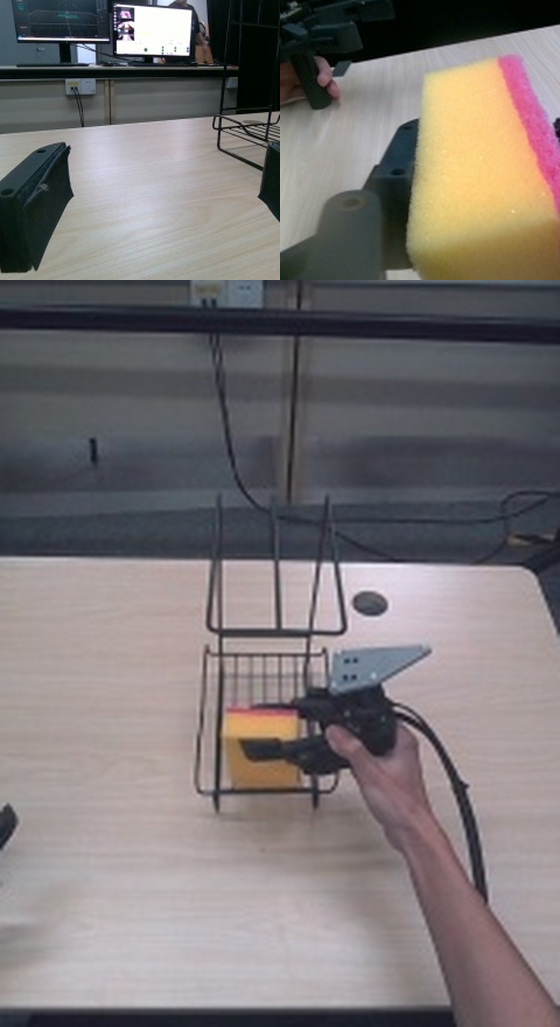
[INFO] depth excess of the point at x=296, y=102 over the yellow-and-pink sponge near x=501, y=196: 37.5 cm.
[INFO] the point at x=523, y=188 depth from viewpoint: 5.4 cm.
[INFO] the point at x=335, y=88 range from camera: 39.3 cm.
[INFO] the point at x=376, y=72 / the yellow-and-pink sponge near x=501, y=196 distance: 41.7 cm.
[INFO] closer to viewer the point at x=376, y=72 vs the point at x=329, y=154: The point at x=329, y=154.
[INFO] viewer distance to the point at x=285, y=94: 41.7 cm.
